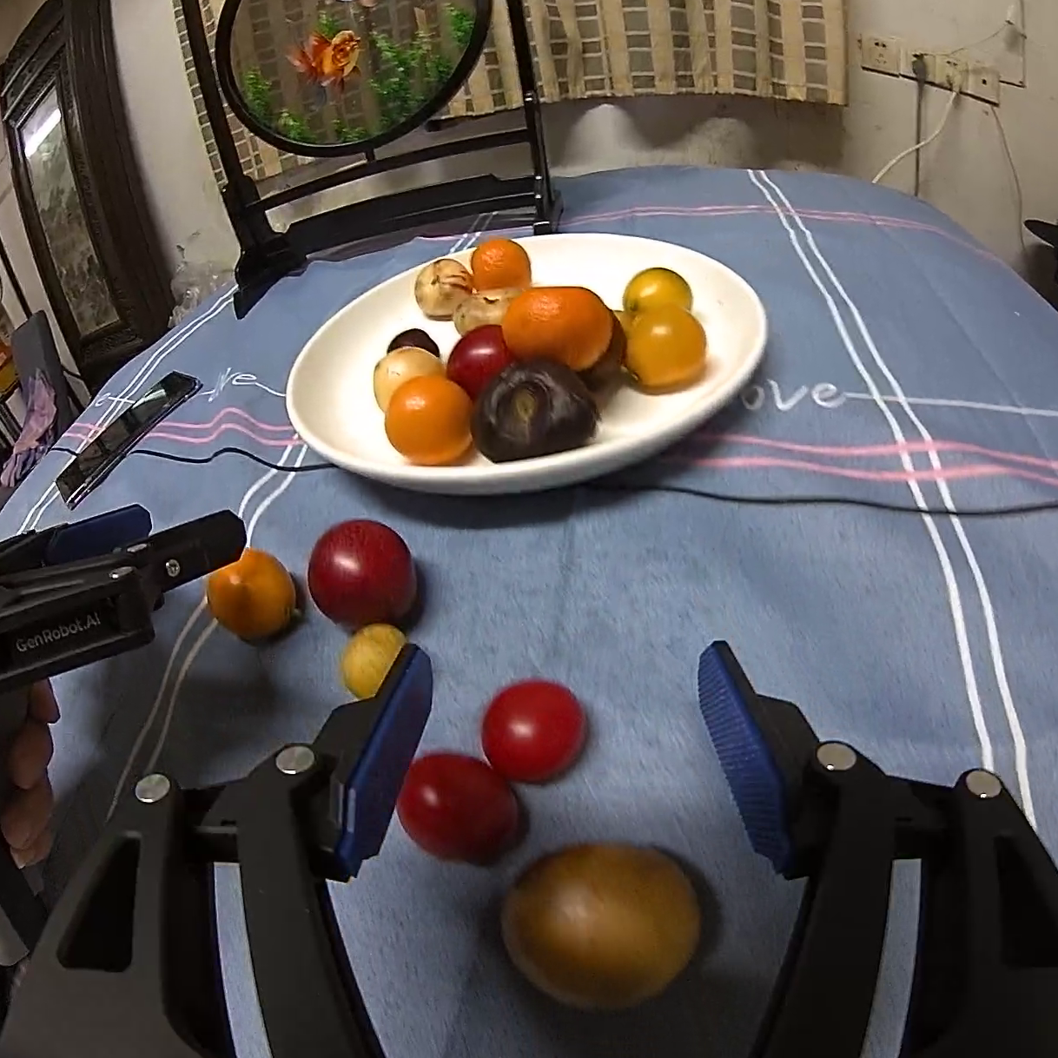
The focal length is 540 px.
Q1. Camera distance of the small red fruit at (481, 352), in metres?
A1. ~0.23 metres

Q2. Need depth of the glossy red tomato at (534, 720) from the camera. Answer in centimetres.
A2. ~13 centimetres

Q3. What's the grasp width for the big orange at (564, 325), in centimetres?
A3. ~4 centimetres

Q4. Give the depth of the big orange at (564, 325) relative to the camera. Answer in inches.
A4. ~8 inches

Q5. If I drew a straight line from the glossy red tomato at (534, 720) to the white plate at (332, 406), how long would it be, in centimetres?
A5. ~21 centimetres

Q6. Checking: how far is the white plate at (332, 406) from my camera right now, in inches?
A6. ~10 inches

